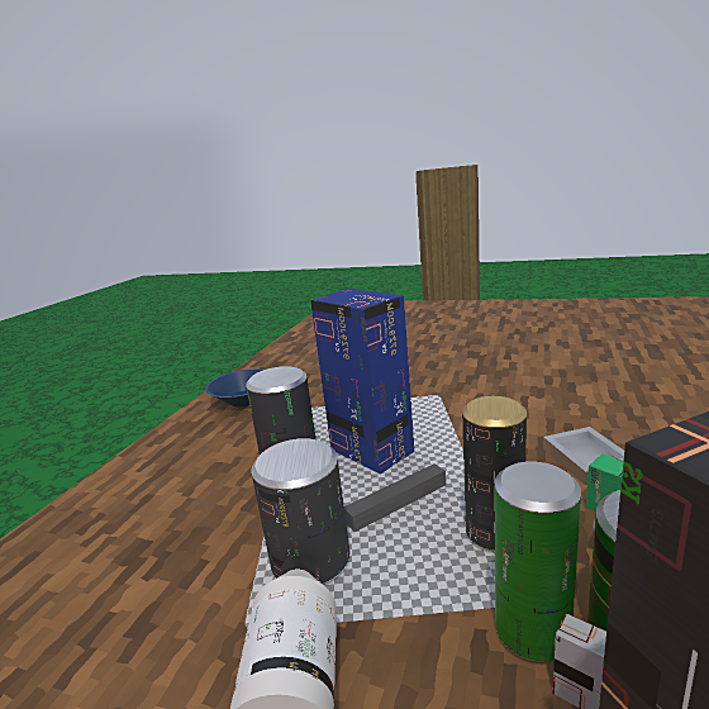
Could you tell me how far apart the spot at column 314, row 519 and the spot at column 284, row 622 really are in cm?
9.1 cm

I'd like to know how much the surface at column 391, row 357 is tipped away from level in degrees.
90°

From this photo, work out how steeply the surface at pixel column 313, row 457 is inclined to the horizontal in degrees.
0°

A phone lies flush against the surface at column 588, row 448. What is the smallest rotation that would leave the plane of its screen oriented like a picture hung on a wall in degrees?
90°

